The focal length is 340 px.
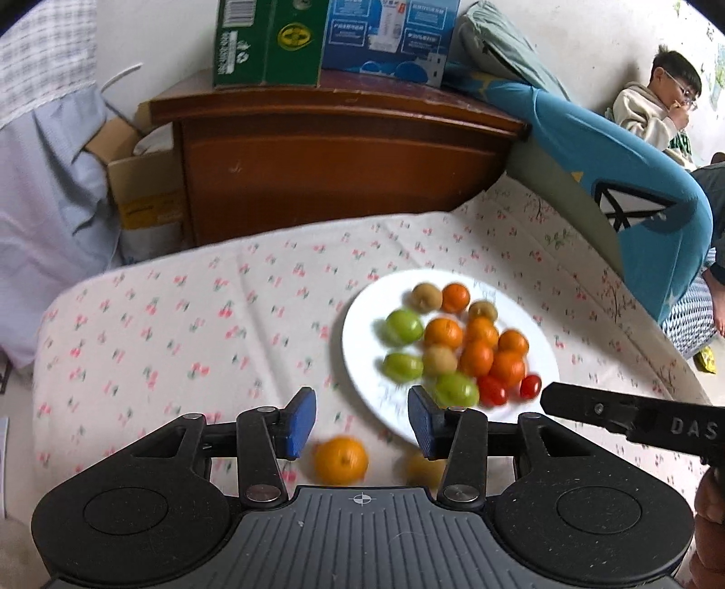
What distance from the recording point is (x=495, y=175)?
0.460 metres

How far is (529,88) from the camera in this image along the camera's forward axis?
0.393 metres

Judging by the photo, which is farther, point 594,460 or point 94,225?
point 94,225

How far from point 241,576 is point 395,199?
0.462 m

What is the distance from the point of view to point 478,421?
93 mm

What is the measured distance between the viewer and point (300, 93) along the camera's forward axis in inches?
11.57

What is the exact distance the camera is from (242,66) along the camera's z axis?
261 mm

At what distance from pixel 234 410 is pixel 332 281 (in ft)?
0.531

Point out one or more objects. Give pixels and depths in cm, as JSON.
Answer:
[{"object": "white plate", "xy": [358, 313], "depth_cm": 29.5}, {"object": "yellowish fruit", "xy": [424, 469], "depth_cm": 20.0}, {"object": "cherry-print cloth", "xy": [181, 317], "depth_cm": 27.4}]

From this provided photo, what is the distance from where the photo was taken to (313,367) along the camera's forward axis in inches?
10.43

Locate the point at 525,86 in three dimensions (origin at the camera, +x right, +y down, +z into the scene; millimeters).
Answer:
(253, -355, 399)

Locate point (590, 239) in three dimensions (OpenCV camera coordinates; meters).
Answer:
(0.276, -0.090, 0.340)

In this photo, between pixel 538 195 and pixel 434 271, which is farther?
pixel 538 195

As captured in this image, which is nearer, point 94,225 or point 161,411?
point 161,411

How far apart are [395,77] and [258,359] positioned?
0.536 meters

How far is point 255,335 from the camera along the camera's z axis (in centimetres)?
27.6

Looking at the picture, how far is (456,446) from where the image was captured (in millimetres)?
79

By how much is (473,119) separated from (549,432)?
16.33 inches
